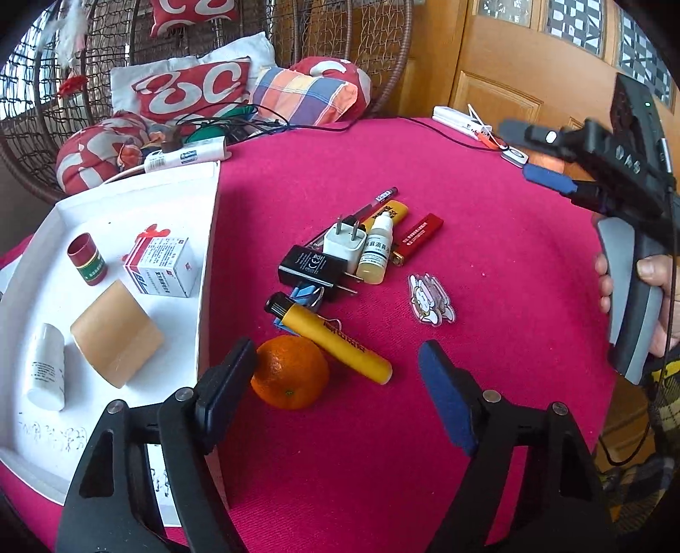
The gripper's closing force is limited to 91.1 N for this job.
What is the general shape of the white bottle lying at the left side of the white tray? Cylindrical.
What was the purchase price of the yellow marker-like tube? The photo cannot show its price.
Depth-wise, which is further back, the power strip at (187, 155) or the point at (115, 340)? Use a full sentence. Comparing the power strip at (187, 155) with the point at (115, 340), the object at greater depth is the power strip.
For this image, is the box at (162, 266) less than 6.5 centimetres away from the camera? Write 1 for yes and 0 for no. 0
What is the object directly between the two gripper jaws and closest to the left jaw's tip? It is an orange citrus fruit.
Which is further off, the cartoon sticker at (432, 300) or the yellow marker at (330, 338)? Use a full sentence. Of the cartoon sticker at (432, 300) and the yellow marker at (330, 338), the more distant from the viewpoint is the cartoon sticker.
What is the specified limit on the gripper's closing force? 91.1 N.
